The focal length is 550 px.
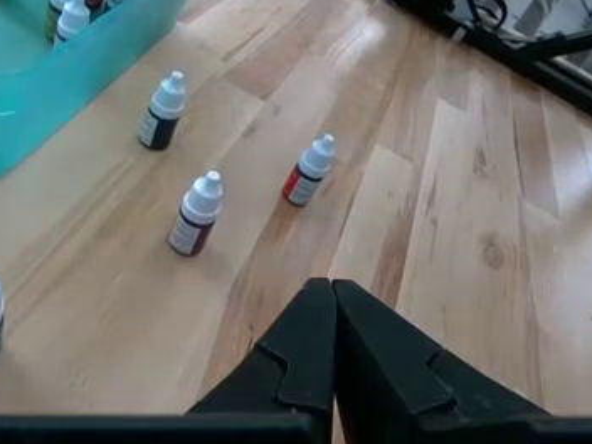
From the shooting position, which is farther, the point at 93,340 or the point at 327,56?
the point at 327,56

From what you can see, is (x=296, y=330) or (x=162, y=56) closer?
(x=296, y=330)

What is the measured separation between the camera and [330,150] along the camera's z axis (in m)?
0.326

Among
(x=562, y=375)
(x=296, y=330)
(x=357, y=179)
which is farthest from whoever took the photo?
(x=357, y=179)

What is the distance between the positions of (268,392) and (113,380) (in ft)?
0.588

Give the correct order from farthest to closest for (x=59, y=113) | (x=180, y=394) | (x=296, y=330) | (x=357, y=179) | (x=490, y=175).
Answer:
(x=490, y=175)
(x=357, y=179)
(x=59, y=113)
(x=180, y=394)
(x=296, y=330)

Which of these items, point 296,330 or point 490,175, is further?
point 490,175

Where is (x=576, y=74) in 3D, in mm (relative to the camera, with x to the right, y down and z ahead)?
(375, -197, 727)

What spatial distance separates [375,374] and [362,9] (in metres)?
0.634

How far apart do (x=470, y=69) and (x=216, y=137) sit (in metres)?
0.410

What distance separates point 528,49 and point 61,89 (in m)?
0.612

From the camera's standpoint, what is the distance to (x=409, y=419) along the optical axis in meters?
0.061

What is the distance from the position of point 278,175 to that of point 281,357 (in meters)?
0.290

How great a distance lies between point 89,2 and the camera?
0.368 meters

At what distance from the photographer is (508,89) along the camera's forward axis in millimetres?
653

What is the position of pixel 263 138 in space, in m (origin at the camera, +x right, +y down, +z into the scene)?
(-0.023, -0.058, 0.378)

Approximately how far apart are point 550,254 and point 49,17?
405mm

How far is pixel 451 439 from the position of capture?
0.051 metres

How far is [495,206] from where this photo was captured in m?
0.450

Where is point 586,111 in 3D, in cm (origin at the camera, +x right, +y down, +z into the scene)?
(38.6, -14.7, 72.3)

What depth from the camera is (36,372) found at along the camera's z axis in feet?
0.687

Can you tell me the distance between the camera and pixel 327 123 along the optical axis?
42.9cm

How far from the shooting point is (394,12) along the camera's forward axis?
68.0 cm
